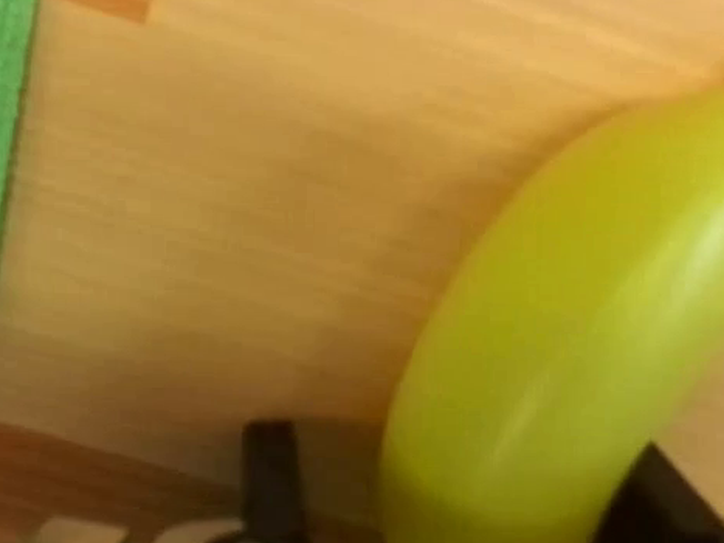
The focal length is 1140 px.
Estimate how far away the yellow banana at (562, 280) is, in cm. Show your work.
True span ~ 3.2 cm
Edges: (486, 228), (700, 376)
Span in pixels = sqrt((700 - 486)**2 + (376 - 228)**2) = 260 px
Depth = focal length * true span / span in pixels = 1140 * 3.2 / 260 = 14.0 cm
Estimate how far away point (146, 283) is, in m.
0.164
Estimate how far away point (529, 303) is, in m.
0.138
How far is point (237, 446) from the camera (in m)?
0.171
